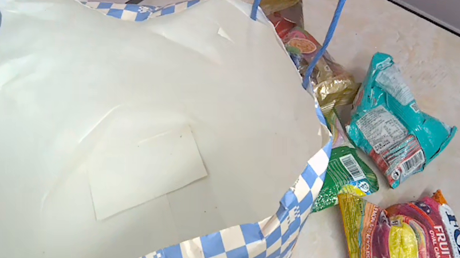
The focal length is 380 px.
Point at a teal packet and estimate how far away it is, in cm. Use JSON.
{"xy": [401, 137], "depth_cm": 51.7}
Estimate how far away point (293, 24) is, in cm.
59.0
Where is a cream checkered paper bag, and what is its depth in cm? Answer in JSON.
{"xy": [110, 167], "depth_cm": 43.2}
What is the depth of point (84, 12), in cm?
31.2
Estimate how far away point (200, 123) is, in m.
0.428
